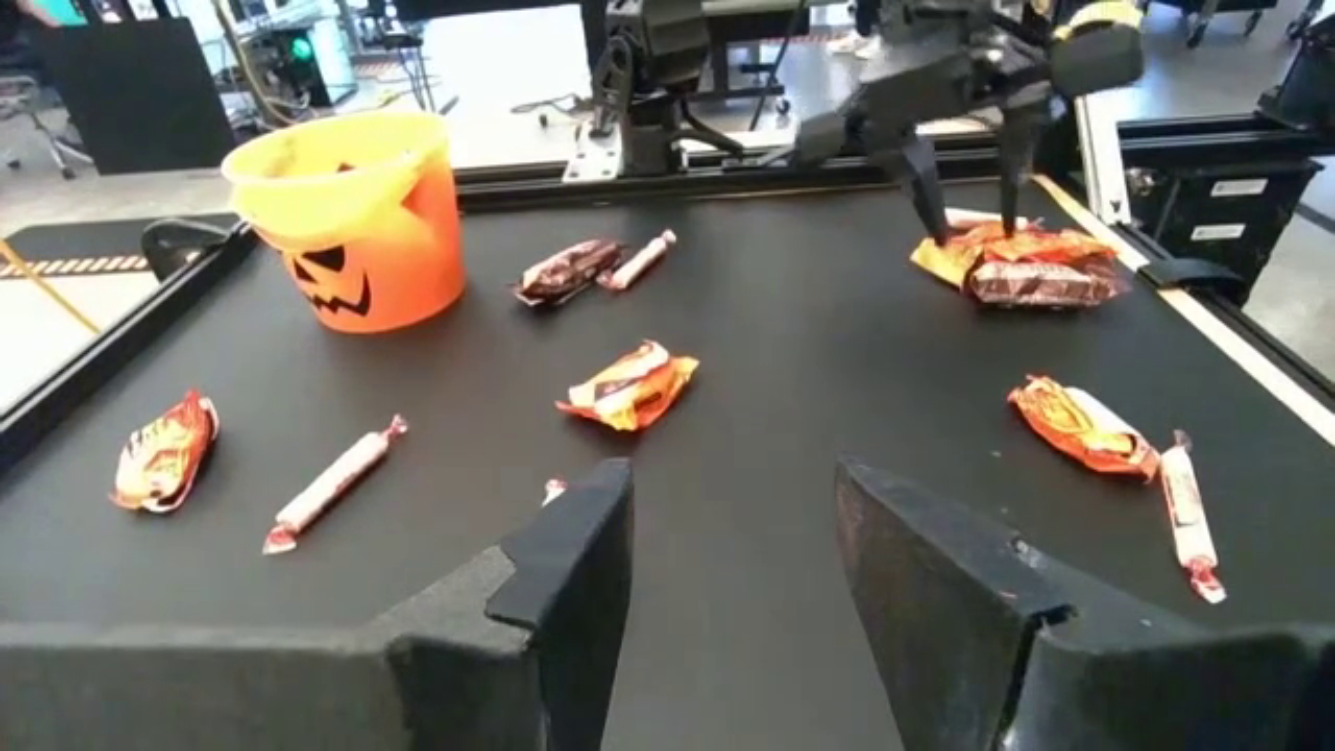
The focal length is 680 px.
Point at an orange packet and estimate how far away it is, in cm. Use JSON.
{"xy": [163, 451], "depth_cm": 35.3}
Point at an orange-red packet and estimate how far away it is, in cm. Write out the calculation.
Pixel: (622, 397)
Edge pixels: (614, 363), (652, 423)
Size in the image = sqrt((652 - 614)^2 + (423 - 363)^2) = 71 px
Physical size: about 4.1 cm
Depth = focal length * physical size / size in the image = 680 * 4.1 / 71 = 39.3 cm
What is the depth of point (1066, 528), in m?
0.295
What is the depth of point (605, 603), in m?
0.083
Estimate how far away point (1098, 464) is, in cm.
31.3
